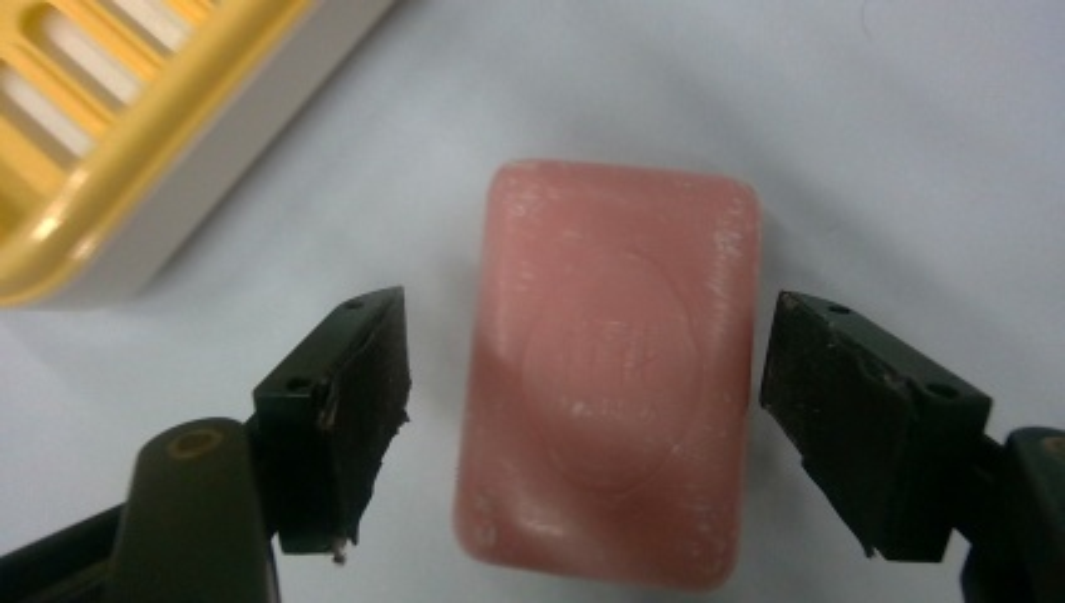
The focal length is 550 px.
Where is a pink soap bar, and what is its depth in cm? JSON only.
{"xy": [604, 430], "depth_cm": 8.1}
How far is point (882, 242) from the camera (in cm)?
12.7
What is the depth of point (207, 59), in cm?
9.8
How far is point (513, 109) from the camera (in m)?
0.133
